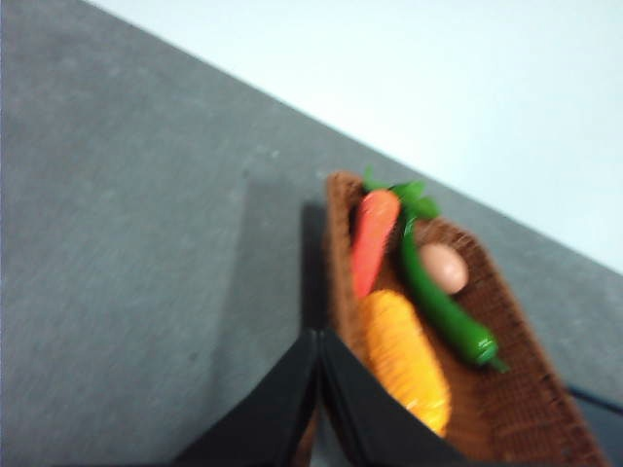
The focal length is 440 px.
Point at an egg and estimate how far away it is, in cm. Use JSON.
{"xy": [443, 268], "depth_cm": 43.9}
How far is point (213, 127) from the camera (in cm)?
52.7
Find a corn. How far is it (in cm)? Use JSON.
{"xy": [407, 351], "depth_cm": 26.3}
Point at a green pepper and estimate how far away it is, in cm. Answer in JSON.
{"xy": [437, 302], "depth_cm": 40.3}
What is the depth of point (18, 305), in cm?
24.0
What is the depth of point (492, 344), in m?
0.369
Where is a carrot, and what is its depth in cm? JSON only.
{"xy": [373, 239], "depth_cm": 38.6}
